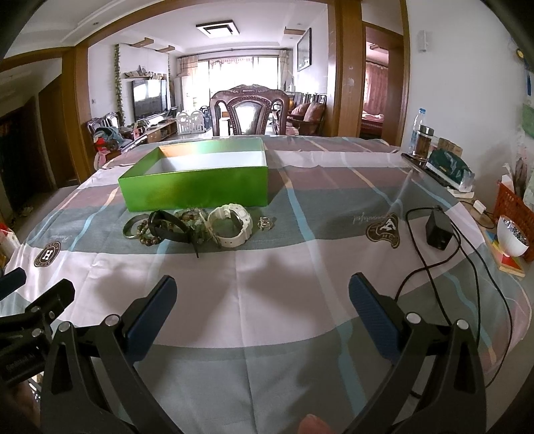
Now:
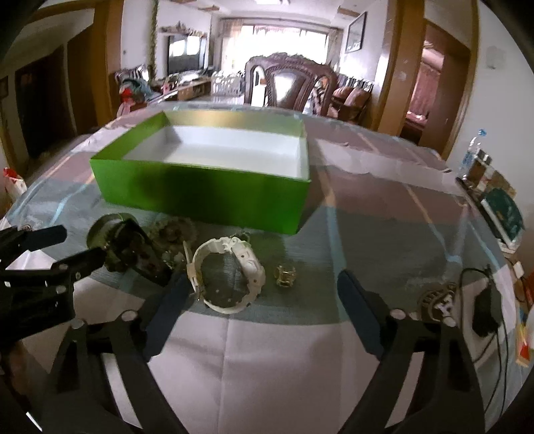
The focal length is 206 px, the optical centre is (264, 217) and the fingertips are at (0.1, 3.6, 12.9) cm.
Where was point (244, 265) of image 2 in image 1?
[238, 212]
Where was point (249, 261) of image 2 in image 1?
[241, 209]
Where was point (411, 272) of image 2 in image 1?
[356, 214]
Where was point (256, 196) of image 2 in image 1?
[237, 183]
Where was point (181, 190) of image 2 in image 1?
[191, 188]
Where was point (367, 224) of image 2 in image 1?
[318, 194]
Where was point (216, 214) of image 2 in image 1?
[214, 201]
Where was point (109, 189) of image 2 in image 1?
[134, 199]
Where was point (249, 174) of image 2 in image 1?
[230, 169]
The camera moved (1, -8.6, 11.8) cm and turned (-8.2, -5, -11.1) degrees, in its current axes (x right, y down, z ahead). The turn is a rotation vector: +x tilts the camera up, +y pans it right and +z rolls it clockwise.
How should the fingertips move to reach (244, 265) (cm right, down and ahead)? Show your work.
In image 1: (238, 212)
Lens distortion: small
Without the rotation = (238, 212) rotated by (8.2, 5, 11.1) degrees = (260, 179)
Parallax in y = 179 − 265 = -86 px
Pixels from centre = 179 − 217 = -38 px
Depth = (focal length × move down − pixels from centre × move ahead) ÷ parallax = (206 × (-8.6) − (-38) × 11.8) ÷ (-86) = (-1771.6 − (-448.4)) ÷ (-86) = -1323.2 ÷ (-86) = 15.4 cm
Right of the camera = (x − centre x) × depth ÷ focal length = (244 − 264) × 15.4 ÷ 206 = -1.5 cm
Down from the camera = (y − centre y) × depth ÷ focal length = (265 − 217) × 15.4 ÷ 206 = 3.6 cm
From the fingertips = (right, down, depth) − fingertips = (-1.5, 3.6, 15.4) − (0.1, 3.6, 12.9) = (-1.6, 0.0, 2.5) cm
Between the fingers? no
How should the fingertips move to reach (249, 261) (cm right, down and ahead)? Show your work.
In image 1: (241, 209)
Lens distortion: small
Without the rotation = (241, 209) rotated by (8.2, 5, 11.1) degrees = (264, 177)
Parallax in y = 177 − 261 = -84 px
Pixels from centre = 177 − 217 = -40 px
Depth = (focal length × move down − pixels from centre × move ahead) ÷ parallax = (206 × (-8.6) − (-40) × 11.8) ÷ (-84) = (-1771.6 − (-472)) ÷ (-84) = -1299.6 ÷ (-84) = 15.5 cm
Right of the camera = (x − centre x) × depth ÷ focal length = (249 − 264) × 15.5 ÷ 206 = -1.1 cm
Down from the camera = (y − centre y) × depth ÷ focal length = (261 − 217) × 15.5 ÷ 206 = 3.3 cm
From the fingertips = (right, down, depth) − fingertips = (-1.1, 3.3, 15.5) − (0.1, 3.6, 12.9) = (-1.2, -0.3, 2.6) cm
Between the fingers? no
